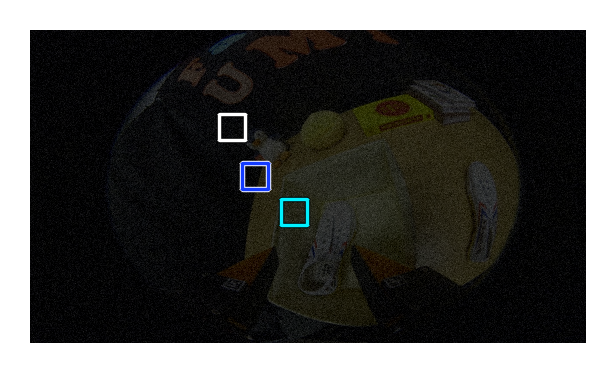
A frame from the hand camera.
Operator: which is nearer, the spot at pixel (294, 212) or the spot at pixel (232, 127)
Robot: spot at pixel (294, 212)
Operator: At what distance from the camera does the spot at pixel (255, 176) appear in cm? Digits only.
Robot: 90
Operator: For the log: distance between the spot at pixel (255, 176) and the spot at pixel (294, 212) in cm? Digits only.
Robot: 74
